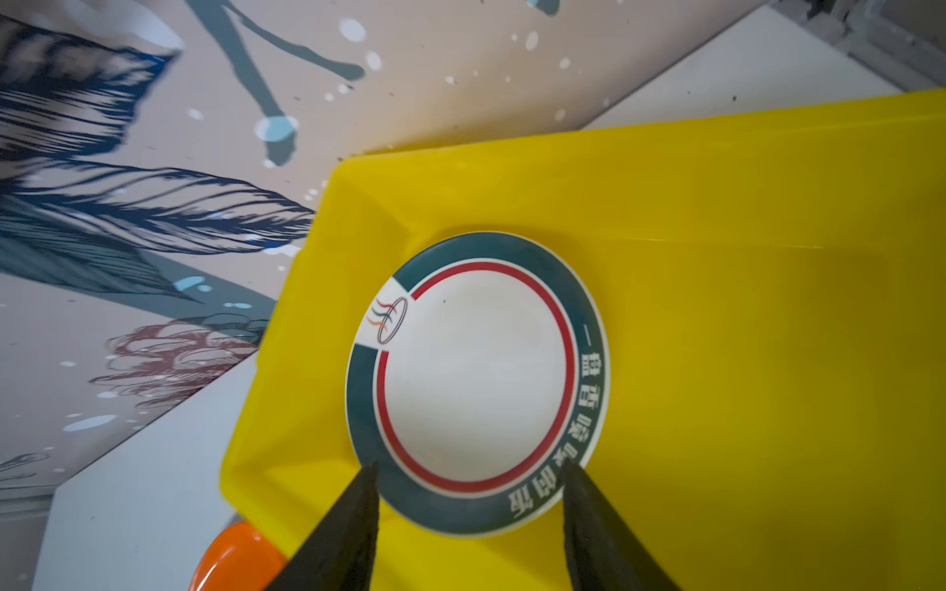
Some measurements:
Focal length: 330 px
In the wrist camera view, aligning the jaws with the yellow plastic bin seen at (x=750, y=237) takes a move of 16.8 cm to the right and 2.6 cm up.
